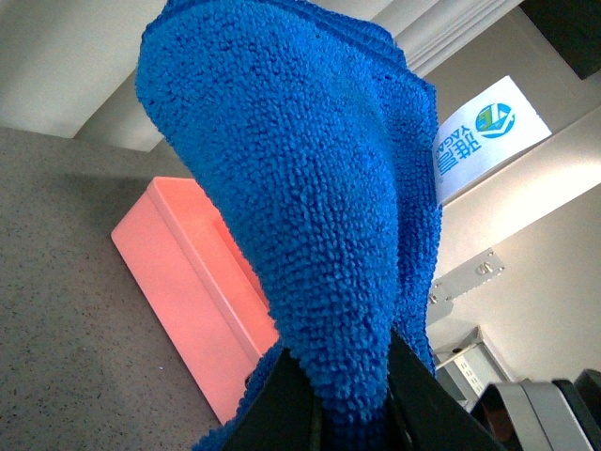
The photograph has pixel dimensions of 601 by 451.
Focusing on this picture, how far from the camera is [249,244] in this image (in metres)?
0.077

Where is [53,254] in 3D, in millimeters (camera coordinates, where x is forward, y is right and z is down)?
(386, -256, 24)

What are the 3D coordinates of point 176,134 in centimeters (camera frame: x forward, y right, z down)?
(8.9, -2.9, -2.3)

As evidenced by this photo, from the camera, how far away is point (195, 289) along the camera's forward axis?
0.421 meters

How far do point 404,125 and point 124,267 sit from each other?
41.8cm

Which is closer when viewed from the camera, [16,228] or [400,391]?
[400,391]

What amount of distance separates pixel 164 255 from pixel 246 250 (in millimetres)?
382

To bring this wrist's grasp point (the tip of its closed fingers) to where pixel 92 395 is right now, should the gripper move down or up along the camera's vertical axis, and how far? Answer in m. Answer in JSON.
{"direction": "down", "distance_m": 0.127}

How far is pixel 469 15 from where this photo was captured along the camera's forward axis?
0.822 metres

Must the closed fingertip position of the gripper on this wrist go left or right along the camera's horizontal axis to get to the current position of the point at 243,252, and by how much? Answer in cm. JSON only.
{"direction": "left", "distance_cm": 2.1}

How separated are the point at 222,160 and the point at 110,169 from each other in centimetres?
53.9

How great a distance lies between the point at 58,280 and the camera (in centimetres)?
37.3

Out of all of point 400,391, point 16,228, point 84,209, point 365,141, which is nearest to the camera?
point 400,391

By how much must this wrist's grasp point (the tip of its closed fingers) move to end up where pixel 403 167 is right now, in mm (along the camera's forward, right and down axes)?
(27, 27, -43)

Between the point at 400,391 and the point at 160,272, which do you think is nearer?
the point at 400,391

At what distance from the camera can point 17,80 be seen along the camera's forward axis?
16.05 inches

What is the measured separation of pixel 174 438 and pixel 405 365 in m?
0.384

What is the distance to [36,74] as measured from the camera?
412 millimetres

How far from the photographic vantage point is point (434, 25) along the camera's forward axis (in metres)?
0.799

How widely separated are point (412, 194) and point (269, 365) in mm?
75

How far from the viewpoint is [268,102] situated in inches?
3.27

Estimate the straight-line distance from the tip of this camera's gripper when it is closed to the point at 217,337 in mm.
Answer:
347

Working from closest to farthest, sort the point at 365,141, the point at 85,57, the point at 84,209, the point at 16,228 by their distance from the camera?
the point at 365,141 < the point at 16,228 < the point at 85,57 < the point at 84,209

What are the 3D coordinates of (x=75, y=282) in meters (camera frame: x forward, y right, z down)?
(0.389, -0.235, 0.054)

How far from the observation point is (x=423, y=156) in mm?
133

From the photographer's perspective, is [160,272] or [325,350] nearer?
[325,350]

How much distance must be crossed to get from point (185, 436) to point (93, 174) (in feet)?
1.169
